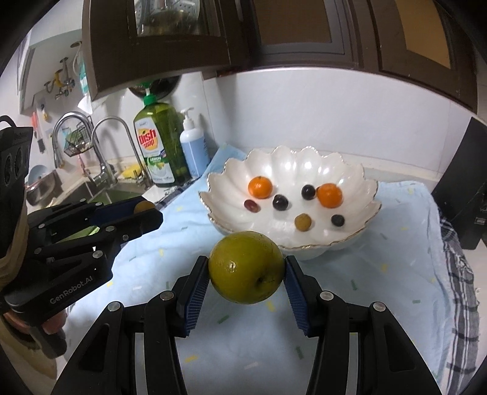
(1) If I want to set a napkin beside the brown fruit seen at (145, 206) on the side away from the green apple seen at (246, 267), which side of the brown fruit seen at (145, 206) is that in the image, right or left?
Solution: left
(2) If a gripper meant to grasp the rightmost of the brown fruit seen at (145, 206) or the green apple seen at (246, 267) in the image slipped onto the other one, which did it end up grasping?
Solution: the brown fruit
